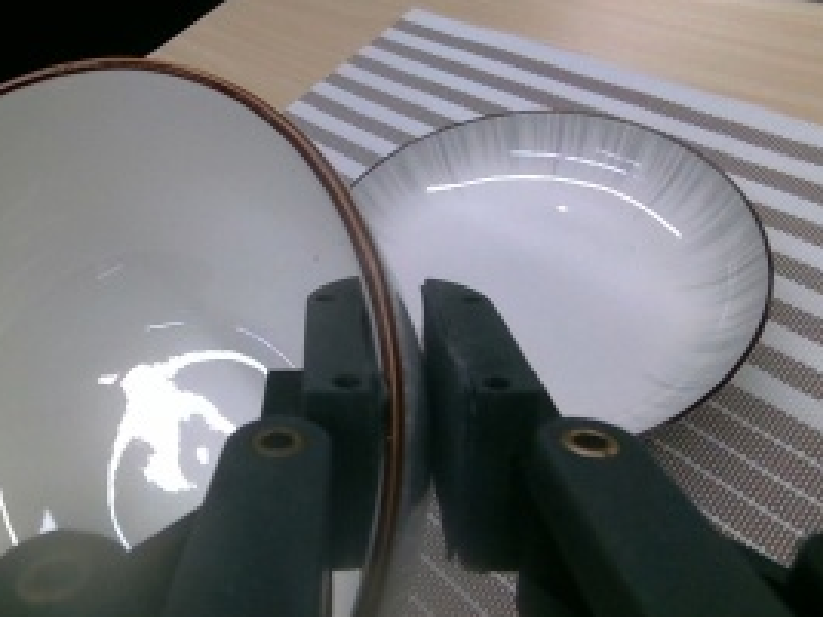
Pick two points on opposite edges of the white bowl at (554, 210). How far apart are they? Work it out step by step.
True span: about 17.5 cm
Edge pixels: (407, 145), (744, 353)
Span in the image = sqrt((744 - 407)^2 + (353 - 145)^2) = 396 px
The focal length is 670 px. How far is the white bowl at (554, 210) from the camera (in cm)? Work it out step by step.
Depth = focal length * true span / span in the image = 670 * 17.5 / 396 = 29.6 cm
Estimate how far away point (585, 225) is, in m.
0.308
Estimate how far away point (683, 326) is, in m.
0.264
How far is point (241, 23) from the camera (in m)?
0.523
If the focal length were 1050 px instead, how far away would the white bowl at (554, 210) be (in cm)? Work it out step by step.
Depth = focal length * true span / span in the image = 1050 * 17.5 / 396 = 46.4 cm
